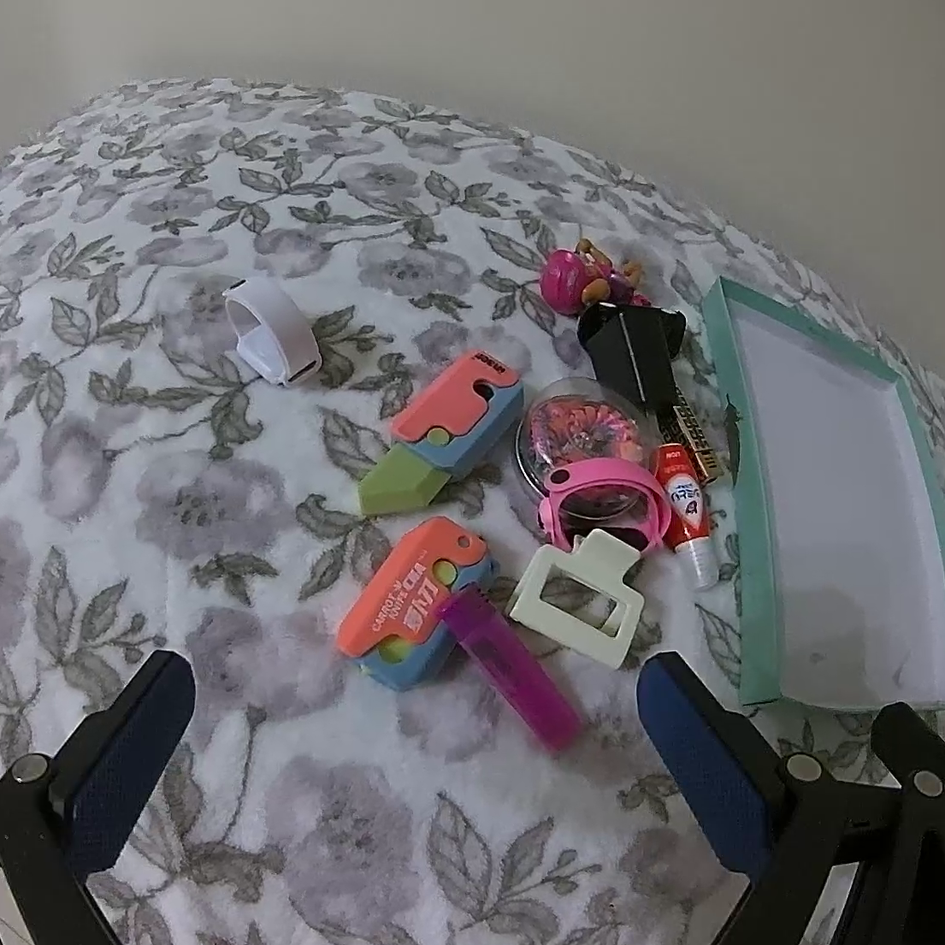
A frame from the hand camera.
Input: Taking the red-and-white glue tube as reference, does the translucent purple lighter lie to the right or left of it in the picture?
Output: left
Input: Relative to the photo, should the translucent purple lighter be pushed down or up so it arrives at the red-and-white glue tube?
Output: up
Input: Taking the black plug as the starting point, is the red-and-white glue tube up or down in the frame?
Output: down
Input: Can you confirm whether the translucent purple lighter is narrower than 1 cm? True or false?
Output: False
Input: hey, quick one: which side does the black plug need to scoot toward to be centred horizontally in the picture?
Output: left
